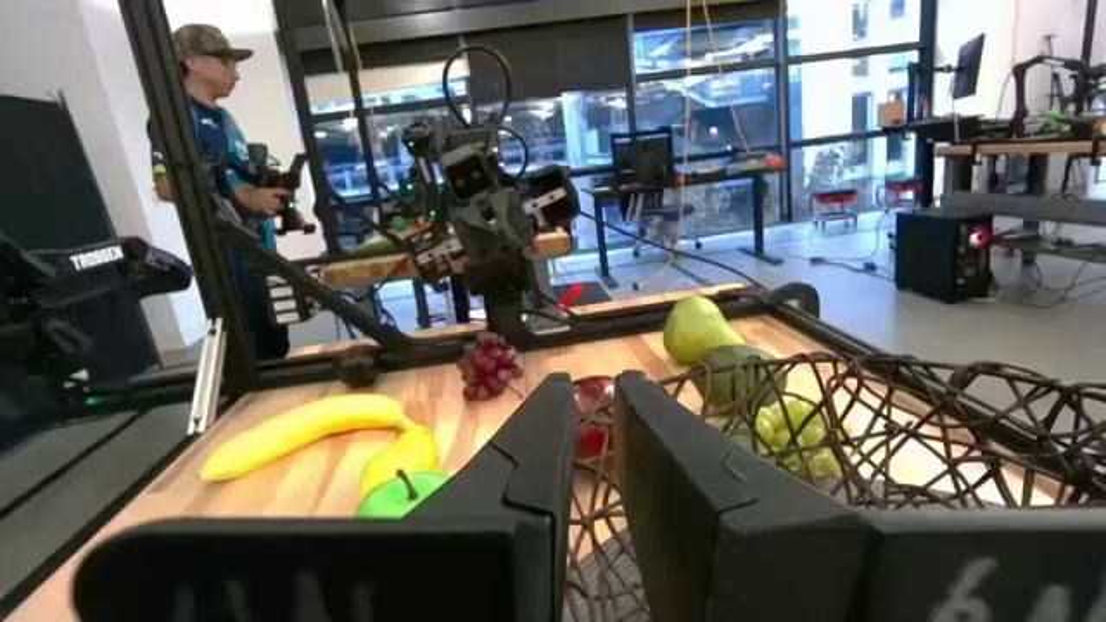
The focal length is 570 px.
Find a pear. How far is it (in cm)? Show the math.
Position in the image: (700, 330)
Edge pixels: (664, 342), (723, 317)
Size in pixels = √((723 − 664)² + (342 − 317)²) = 64 px
True size ≈ 7.0 cm
Distance from the camera = focal length × true size / size in pixels = 570 × 7.0 / 64 = 62.3 cm
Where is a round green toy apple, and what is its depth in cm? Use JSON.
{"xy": [393, 501], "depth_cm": 36.5}
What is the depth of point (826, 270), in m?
3.863
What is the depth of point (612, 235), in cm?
425.0
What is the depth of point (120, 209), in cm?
344.8
